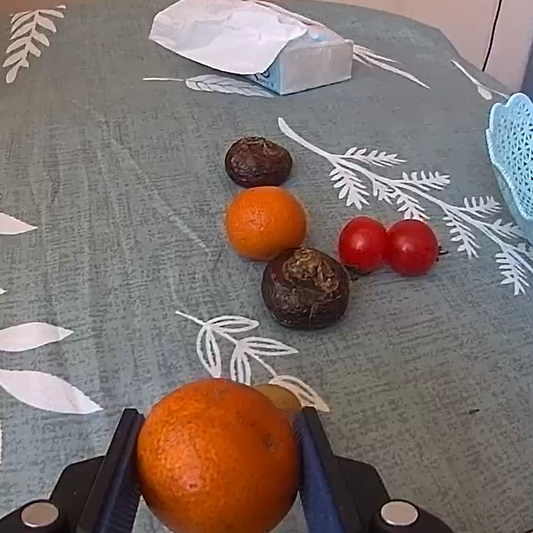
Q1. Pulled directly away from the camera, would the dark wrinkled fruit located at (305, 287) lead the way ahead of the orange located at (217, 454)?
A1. yes

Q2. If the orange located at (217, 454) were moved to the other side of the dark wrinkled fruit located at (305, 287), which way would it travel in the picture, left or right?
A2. right

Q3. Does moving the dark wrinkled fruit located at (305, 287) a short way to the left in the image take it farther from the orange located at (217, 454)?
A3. no

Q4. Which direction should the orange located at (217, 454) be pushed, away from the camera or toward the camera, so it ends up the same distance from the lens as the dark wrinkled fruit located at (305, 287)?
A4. away from the camera

